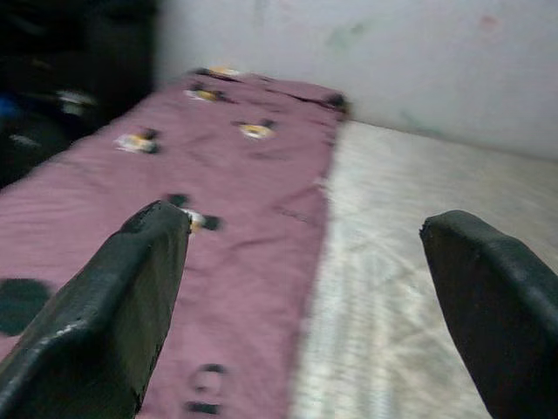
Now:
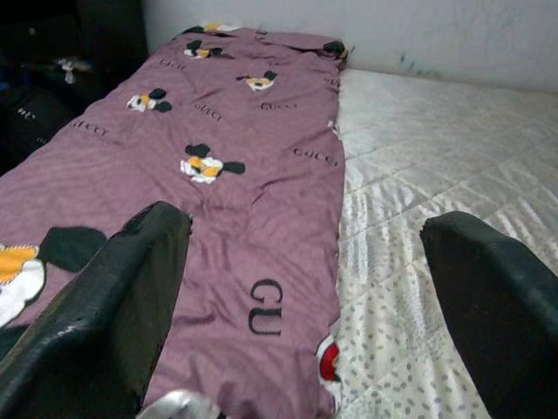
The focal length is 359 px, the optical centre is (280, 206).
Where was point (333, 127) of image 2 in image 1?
[320, 185]
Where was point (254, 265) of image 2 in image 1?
[203, 344]
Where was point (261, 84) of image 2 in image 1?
[256, 131]
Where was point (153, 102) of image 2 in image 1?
[142, 143]
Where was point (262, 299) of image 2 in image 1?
[202, 390]
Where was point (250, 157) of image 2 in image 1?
[229, 212]
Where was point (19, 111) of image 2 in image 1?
[15, 138]
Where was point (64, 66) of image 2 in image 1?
[64, 98]
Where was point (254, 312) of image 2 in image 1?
[189, 407]
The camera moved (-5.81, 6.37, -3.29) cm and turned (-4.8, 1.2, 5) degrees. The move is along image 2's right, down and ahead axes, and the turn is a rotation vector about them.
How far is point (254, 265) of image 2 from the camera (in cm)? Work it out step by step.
In image 1: (203, 344)
Lens distortion: small
Corrected for the turn = (203, 344) rotated by (4.8, -1.2, -5) degrees = (208, 317)
Shift in y = 317 - 265 = 52 px
Pixels from centre = 317 - 206 = 111 px
Depth = (focal length × move down - pixels from centre × move ahead) / shift = (359 × 6.37 - 111 × (-3.29)) / 52 = (2286.83 - (-365.19)) / 52 = 2652.02 / 52 = 51.0 cm
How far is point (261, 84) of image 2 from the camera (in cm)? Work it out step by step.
In image 1: (256, 131)
Lens distortion: small
Corrected for the turn = (256, 131) rotated by (4.8, -1.2, -5) degrees = (240, 102)
Shift in x = 240 - 261 = -21 px
Pixels from centre = 240 - 280 = -40 px
Depth = (focal length × move right - pixels from centre × move ahead) / shift = (359 × (-5.81) - (-40) × (-3.29)) / (-21) = (-2085.79 - 131.6) / (-21) = -2217.39 / (-21) = 105.6 cm
